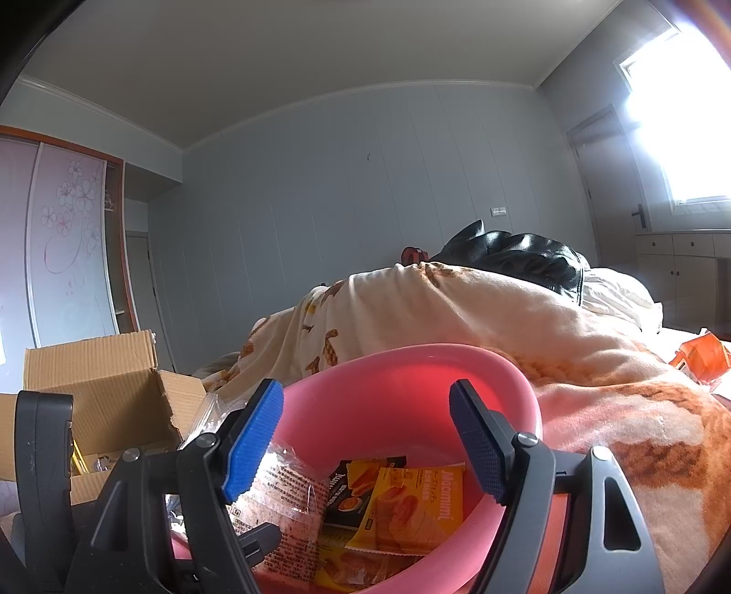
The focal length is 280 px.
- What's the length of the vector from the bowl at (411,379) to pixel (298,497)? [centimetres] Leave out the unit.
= 16.7
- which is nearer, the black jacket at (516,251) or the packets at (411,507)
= packets
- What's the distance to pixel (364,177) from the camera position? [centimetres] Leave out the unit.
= 254.7
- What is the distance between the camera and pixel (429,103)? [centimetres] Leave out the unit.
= 236.7
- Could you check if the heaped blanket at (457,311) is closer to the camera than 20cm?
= No.
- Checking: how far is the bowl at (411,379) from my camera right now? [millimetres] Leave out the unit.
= 293
